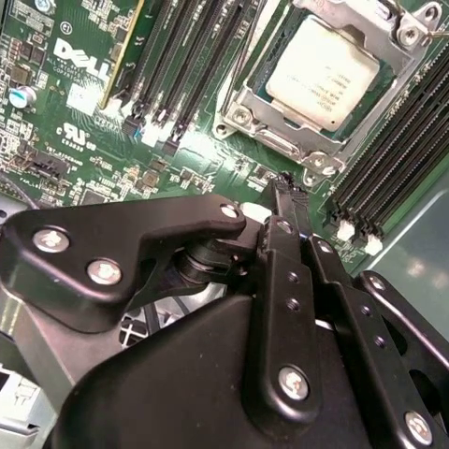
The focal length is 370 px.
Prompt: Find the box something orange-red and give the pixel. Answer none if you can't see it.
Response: none

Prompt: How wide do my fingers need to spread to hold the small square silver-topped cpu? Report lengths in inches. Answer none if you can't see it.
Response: I'd say 1.7 inches.

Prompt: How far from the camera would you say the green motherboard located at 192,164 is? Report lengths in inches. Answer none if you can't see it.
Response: 7.9 inches, roughly.

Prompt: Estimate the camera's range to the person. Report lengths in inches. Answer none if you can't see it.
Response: none

